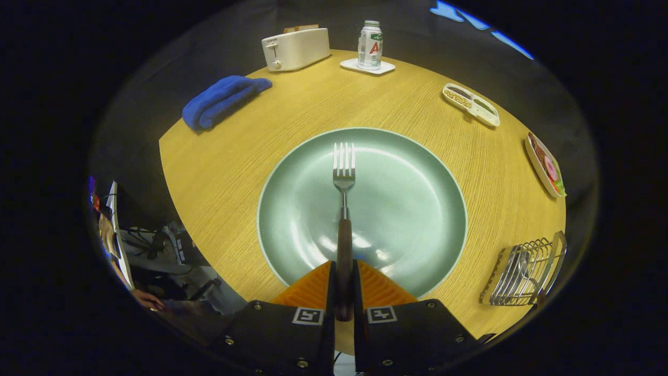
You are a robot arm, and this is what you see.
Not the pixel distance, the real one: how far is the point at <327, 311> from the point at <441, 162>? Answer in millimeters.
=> 190 mm
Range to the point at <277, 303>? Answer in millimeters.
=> 73 mm
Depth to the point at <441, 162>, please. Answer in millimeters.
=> 165 mm
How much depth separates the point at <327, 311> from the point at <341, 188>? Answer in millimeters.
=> 109 mm
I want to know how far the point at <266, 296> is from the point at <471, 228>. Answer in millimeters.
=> 249 mm
